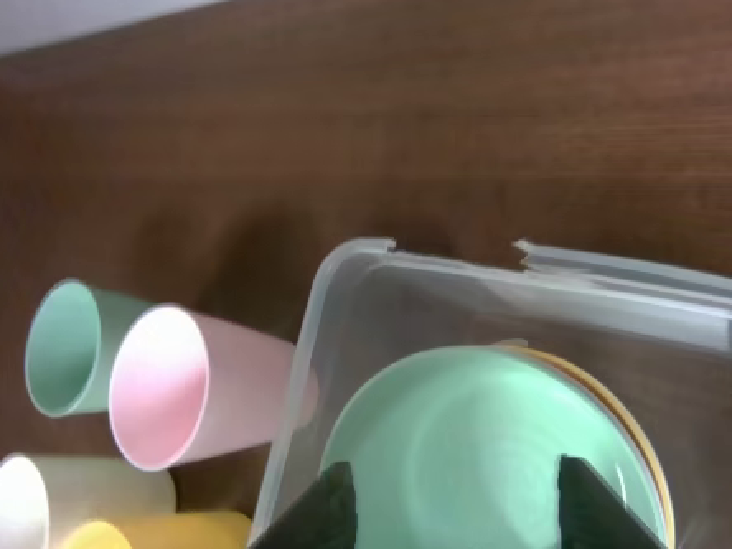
Fingertips to the green cup located at (83, 317), what's the distance? Answer: about 0.319 metres
Quick one: is the pink cup located at (226, 384) leftward of the tool tip? Answer: yes
How far should the end effector advance along its axis to be level with the pink cup located at (226, 384)? Answer: about 0.139 metres
